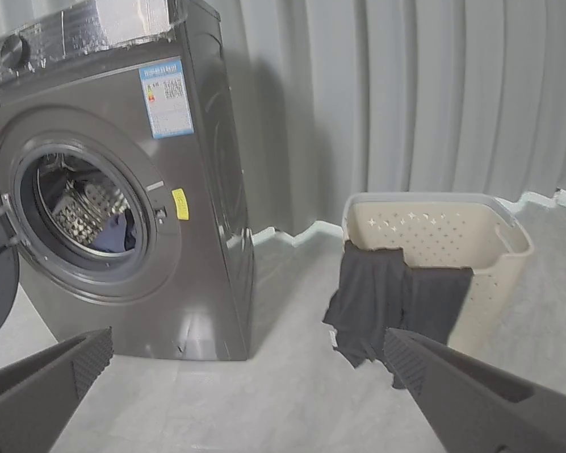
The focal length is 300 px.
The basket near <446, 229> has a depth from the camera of 743 mm.
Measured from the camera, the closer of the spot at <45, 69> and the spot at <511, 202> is the spot at <45, 69>.
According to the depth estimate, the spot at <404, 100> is 941 mm from the camera.
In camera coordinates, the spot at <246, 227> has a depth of 883 mm.
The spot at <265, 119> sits 987 mm from the camera.
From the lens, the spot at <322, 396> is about 664 mm away.
